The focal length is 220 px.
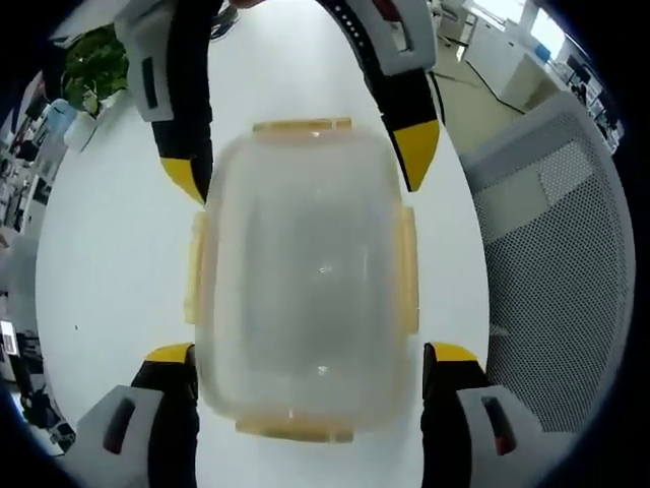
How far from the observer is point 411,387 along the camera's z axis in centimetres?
14.4

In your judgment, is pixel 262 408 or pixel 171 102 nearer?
pixel 171 102

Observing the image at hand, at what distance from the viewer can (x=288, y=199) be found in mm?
175

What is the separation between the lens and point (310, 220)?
0.171m

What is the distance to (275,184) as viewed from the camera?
0.178 meters

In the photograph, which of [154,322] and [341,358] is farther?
[154,322]

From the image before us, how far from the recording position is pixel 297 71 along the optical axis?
23.1 centimetres

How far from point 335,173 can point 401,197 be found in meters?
0.063

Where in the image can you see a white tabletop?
[102,264]

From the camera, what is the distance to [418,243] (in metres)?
0.172

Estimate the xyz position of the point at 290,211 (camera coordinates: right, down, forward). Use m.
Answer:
(-0.023, -0.027, 0.172)

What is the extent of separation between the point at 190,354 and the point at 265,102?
10.53 inches

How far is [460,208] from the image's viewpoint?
0.177 metres

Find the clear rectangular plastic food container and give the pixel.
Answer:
(305, 275)

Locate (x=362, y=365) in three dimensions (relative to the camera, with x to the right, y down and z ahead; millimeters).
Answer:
(32, 91, 144)

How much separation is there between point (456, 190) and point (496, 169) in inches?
2.33

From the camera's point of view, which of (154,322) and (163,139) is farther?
(154,322)

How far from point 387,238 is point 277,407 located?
0.163 m

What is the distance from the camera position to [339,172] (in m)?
0.183
